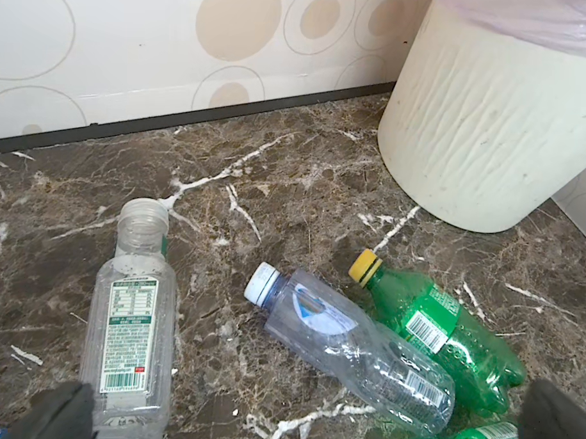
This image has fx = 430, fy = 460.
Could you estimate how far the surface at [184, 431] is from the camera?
33.4 centimeters from the camera.
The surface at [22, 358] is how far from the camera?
Maybe 33.1 centimeters.
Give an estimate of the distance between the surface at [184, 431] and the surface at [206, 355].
Close to 5.2 centimeters.
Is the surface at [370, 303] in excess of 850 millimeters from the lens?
no
